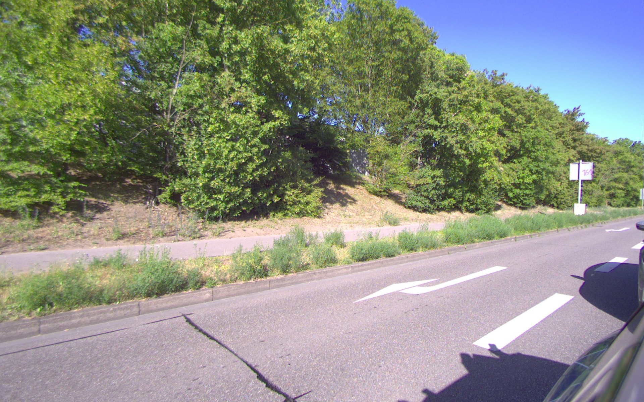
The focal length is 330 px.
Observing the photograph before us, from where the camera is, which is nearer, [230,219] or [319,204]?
[230,219]

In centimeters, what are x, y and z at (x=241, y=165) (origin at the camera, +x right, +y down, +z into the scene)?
(-239, -95, 1042)

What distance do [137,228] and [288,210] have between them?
5287 millimetres

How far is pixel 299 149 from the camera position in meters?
15.2

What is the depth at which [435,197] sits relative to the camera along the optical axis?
59.2 ft

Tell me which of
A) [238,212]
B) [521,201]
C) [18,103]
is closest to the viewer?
[18,103]

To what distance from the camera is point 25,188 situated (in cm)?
816

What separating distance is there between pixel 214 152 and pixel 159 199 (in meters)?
2.22

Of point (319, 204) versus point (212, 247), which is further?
point (319, 204)

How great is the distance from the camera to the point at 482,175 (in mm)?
21156

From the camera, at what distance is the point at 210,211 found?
10355mm

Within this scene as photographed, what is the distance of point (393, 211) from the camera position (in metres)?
16.6

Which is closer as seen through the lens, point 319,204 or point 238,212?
point 238,212

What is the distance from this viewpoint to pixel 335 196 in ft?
53.2

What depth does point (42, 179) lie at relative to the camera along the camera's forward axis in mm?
8539

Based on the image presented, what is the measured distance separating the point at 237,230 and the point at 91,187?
4.60 meters

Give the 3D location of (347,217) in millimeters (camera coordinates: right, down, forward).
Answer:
(1278, 822, 14173)

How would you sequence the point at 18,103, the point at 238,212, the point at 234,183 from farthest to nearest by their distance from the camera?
the point at 238,212 → the point at 234,183 → the point at 18,103

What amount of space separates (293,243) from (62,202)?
573 cm

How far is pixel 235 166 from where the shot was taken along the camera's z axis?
10171 millimetres

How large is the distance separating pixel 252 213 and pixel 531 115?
28.5 m

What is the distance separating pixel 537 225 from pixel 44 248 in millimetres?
17036

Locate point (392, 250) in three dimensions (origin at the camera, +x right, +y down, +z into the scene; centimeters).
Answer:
(178, 122, 791)
